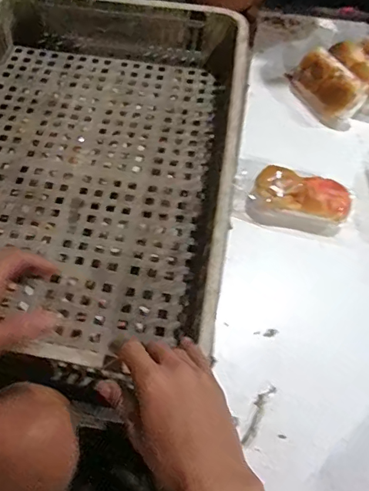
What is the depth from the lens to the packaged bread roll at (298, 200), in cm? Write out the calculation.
Edges: (250, 190), (348, 216)
Real size across the view ~ 15.3 cm
Apparent size = sqrt((348 - 250)**2 + (216 - 190)**2) = 101 px
Focal length ~ 450 px
Depth = focal length * real size / apparent size = 450 * 15.3 / 101 = 68.2 cm
